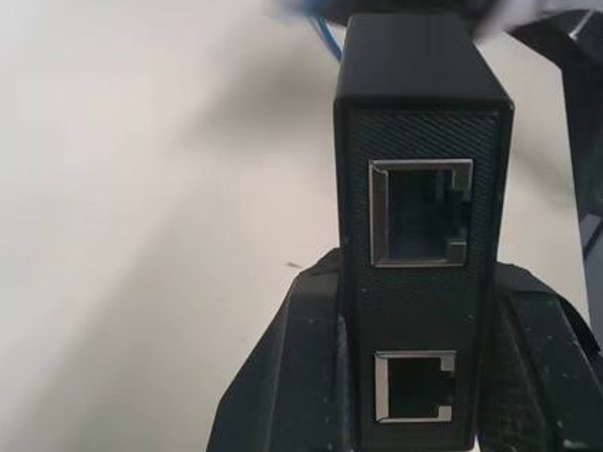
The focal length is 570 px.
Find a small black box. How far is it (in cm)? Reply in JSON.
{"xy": [422, 106], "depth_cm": 6.6}
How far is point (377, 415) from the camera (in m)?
0.08
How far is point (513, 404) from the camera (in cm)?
6.9
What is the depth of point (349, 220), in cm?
7.1
